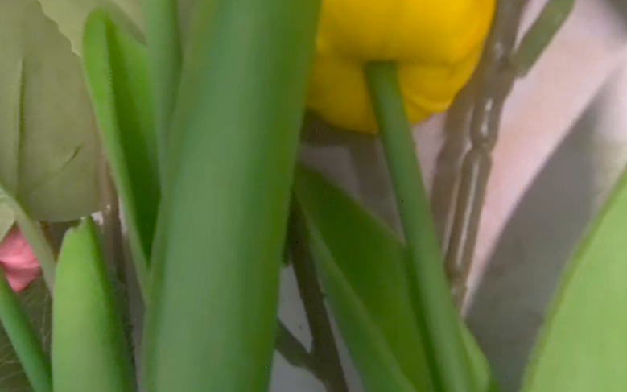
Tell me which of the spot at (404, 133) and the spot at (4, 126) is more distant from the lens. -> The spot at (4, 126)
What's the depth to the spot at (14, 196)? Roughly is fine. -> About 0.12 m
If I'm looking through this camera, how far away is the spot at (507, 253)? Roughly is fine. -> About 0.09 m
is the spot at (66, 165) behind the spot at (530, 214) depth-wise -> Yes
